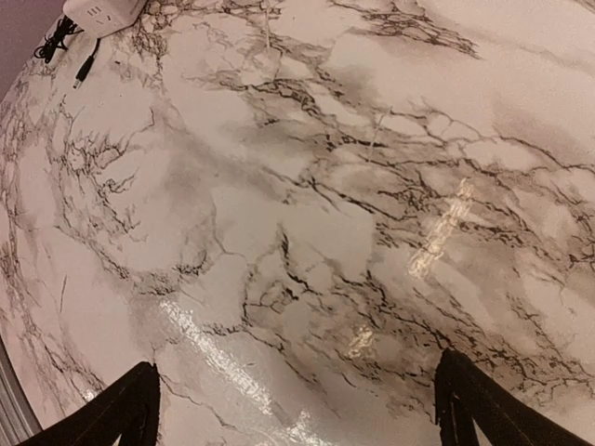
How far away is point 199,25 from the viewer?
198 mm

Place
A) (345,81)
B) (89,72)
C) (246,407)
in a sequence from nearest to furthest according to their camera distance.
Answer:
(246,407) < (345,81) < (89,72)

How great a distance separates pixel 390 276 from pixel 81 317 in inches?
7.36

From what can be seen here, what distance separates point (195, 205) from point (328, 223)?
0.07 m

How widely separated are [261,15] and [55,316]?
25.3 cm

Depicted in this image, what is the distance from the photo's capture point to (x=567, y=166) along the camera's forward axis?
10.6 centimetres

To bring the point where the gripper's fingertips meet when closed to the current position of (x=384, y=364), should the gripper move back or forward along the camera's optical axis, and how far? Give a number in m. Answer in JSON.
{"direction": "forward", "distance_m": 0.022}

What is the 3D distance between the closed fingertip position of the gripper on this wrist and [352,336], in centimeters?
3.8

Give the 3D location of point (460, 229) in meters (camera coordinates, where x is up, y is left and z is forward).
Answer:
(-0.003, -0.069, 0.118)

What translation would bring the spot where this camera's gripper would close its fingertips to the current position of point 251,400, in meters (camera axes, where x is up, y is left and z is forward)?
(-0.029, 0.018, 0.035)

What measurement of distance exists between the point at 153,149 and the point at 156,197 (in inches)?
1.29

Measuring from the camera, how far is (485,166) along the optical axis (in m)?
0.12

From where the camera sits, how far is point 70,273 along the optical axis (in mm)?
184

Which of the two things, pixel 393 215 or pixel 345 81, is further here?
pixel 345 81

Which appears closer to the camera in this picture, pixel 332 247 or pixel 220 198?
pixel 332 247

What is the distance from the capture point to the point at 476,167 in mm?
121

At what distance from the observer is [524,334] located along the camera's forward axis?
100mm

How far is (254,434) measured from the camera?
0.407 ft

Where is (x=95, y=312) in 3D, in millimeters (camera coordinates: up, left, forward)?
(-57, 120, 168)

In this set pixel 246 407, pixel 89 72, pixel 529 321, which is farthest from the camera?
pixel 89 72

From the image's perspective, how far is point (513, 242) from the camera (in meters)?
0.11

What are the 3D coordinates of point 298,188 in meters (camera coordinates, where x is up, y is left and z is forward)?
(0.015, -0.004, 0.144)

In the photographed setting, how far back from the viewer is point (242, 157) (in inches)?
6.21

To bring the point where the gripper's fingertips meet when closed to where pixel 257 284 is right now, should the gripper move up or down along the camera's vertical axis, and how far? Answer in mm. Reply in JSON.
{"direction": "up", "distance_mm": 23}

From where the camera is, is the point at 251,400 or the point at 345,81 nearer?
the point at 251,400

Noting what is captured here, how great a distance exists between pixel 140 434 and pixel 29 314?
0.668ft

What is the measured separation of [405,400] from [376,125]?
0.12 m
